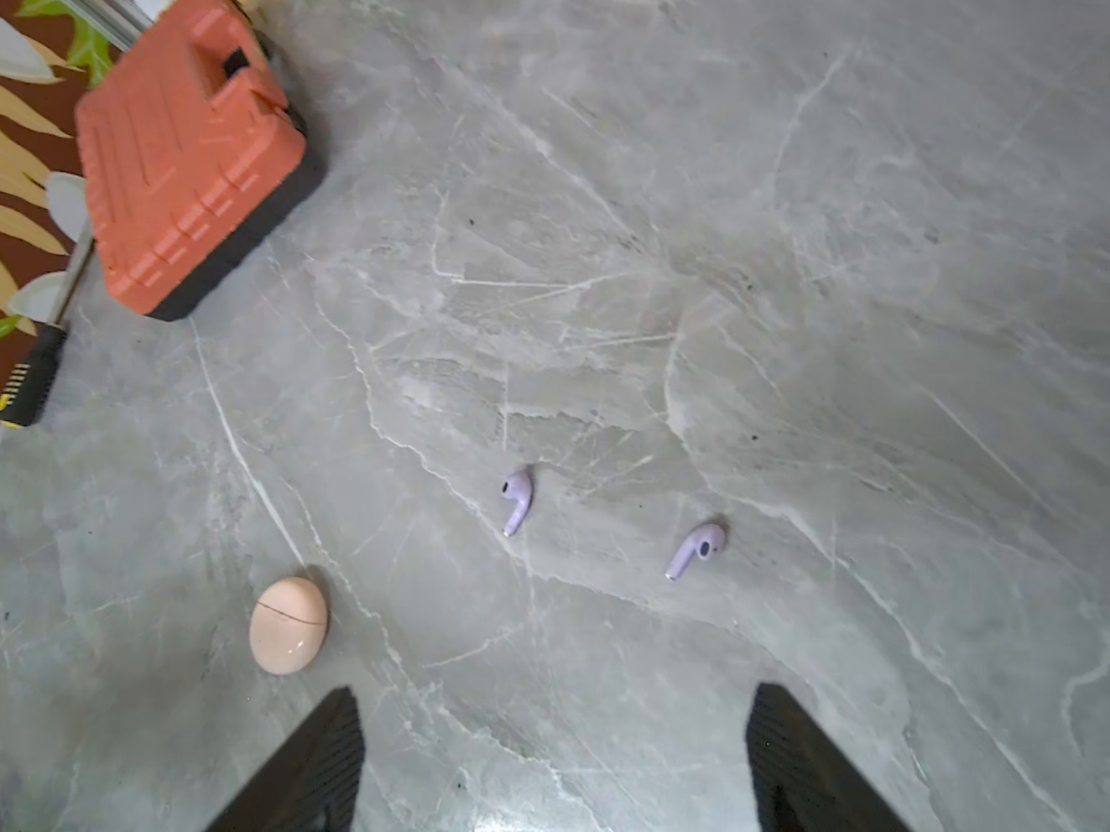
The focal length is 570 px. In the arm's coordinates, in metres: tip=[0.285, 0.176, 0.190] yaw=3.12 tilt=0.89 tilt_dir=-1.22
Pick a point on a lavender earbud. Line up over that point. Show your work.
Lavender earbud: at (706, 538)
Spot straight below the gripper: (714, 660)
Error right in the image ≈ 0.003 m
Error up in the image ≈ 0.048 m
Image right, in the arm's axes = (cos(yaw), sin(yaw)) = (cos(3.12), sin(3.12)) = (-1.000, 0.022)
Image up, in the arm's axes = (-sin(yaw), cos(yaw)) = (-0.022, -1.000)
Move = error right × image right + error up × image up = 0.003 × (-1.000, 0.022) + 0.048 × (-0.022, -1.000) = (-0.004, -0.048) m
Goal = tip + move = (0.285, 0.176) + (-0.004, -0.048) = (0.281, 0.128) m
Length of the move = √((-0.004)² + (-0.048)²) = 0.048 m
Lined up already (within 0.02 m)? 0.048 ≥ 0.02, so no
